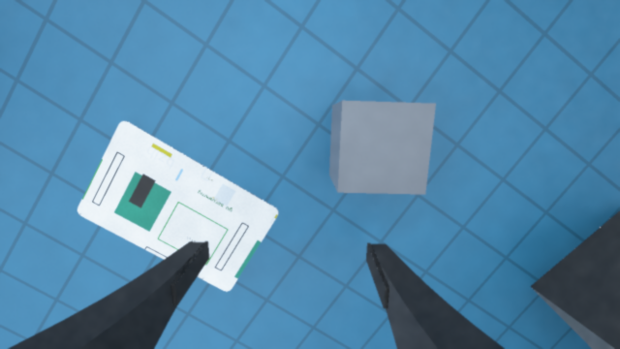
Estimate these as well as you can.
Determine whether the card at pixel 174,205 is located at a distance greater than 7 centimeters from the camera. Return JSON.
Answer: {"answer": true}
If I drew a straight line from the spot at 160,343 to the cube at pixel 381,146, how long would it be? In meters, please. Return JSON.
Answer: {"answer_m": 0.160}
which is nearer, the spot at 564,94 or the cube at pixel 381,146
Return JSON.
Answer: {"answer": "cube at pixel 381,146"}
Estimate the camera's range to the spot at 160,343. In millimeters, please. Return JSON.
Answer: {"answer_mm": 153}
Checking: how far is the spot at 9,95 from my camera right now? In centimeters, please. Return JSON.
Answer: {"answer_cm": 12.5}
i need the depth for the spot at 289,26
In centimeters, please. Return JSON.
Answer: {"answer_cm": 12.3}
